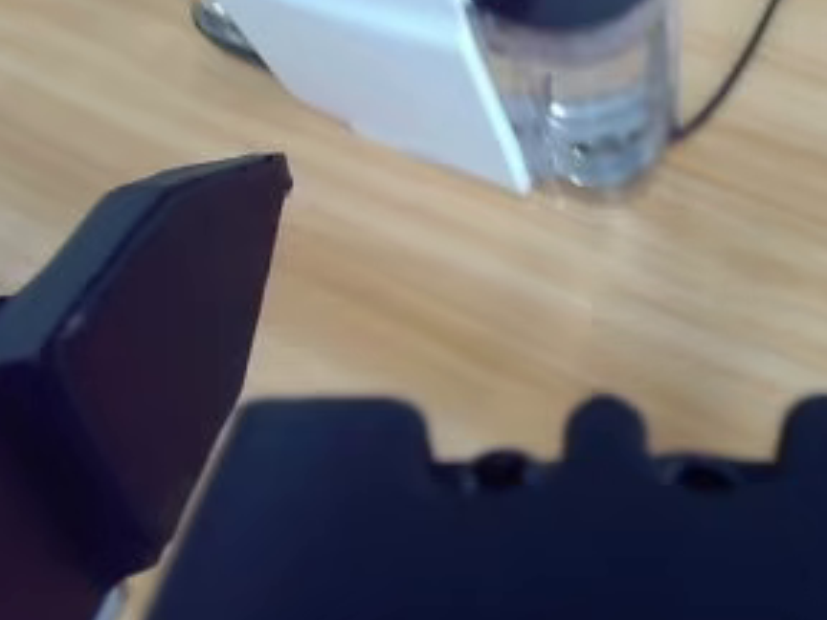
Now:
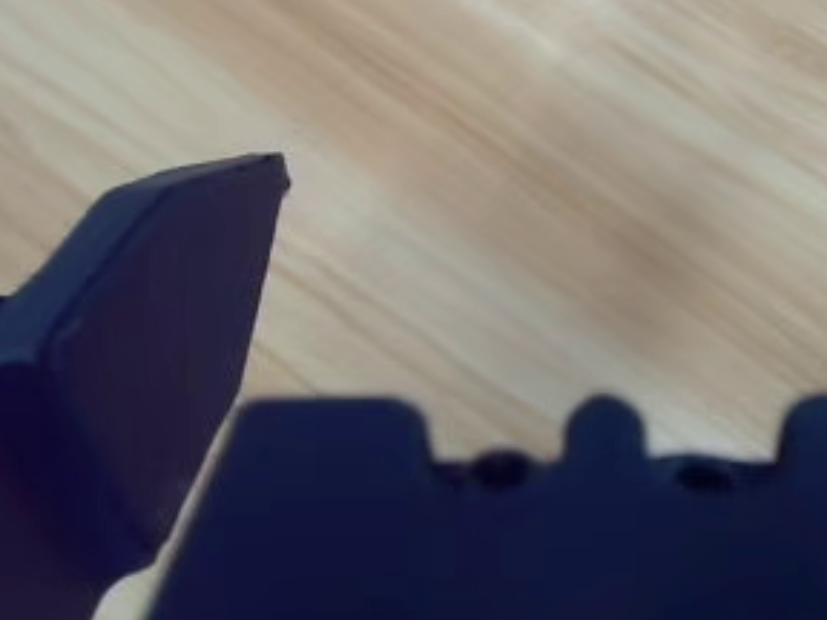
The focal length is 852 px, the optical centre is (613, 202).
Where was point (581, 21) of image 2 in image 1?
[603, 281]
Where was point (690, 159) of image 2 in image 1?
[703, 369]
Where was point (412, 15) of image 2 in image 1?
[481, 302]
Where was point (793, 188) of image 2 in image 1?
[785, 376]
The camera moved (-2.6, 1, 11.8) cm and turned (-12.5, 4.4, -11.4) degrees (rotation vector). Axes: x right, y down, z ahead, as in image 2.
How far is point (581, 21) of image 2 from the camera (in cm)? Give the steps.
Match in image 1: (603, 281)
Lens distortion: small
Without the rotation = (603, 281) rotated by (12.5, -4.4, 11.4) degrees = (540, 85)
Disparity in y = 85 - 21 = 64 px
Pixels from centre = 85 - 202 = -117 px
Depth = (focal length * move down - pixels from centre * move ahead) / disparity = (852 * 1 - (-117) * 11.8) / 64 = (852 - (-1380.6)) / 64 = 2232.6 / 64 = 34.9 cm
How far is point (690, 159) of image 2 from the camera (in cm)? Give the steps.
Match in image 1: (703, 369)
Lens distortion: small
Without the rotation = (703, 369) rotated by (12.5, -4.4, 11.4) degrees = (621, 189)
Disparity in x = 621 - 690 = -69 px
Pixels from centre = 621 - 613 = 8 px
Depth = (focal length * move right - pixels from centre * move ahead) / disparity = (852 * (-2.6) - 8 * 11.8) / (-69) = (-2215.2 - 94.4) / (-69) = -2309.6 / (-69) = 33.5 cm
